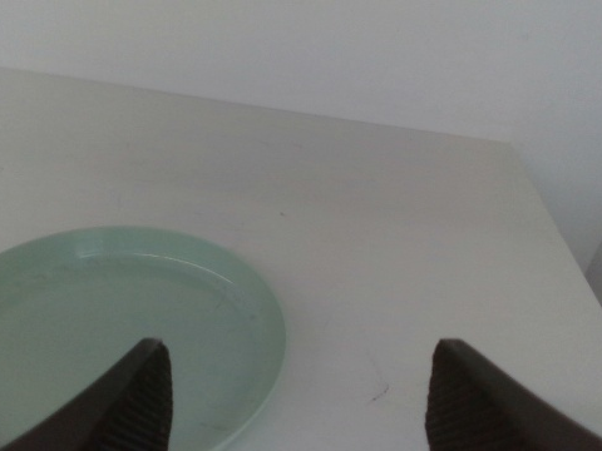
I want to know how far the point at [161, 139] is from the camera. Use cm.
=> ~53.1 cm
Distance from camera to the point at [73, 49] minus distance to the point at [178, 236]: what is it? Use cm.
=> ~24.0 cm
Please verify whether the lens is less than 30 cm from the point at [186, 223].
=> no
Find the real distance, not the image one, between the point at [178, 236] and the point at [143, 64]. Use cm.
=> ~31.9 cm
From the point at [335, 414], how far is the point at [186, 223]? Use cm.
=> ~19.1 cm
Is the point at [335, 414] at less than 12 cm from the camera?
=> no
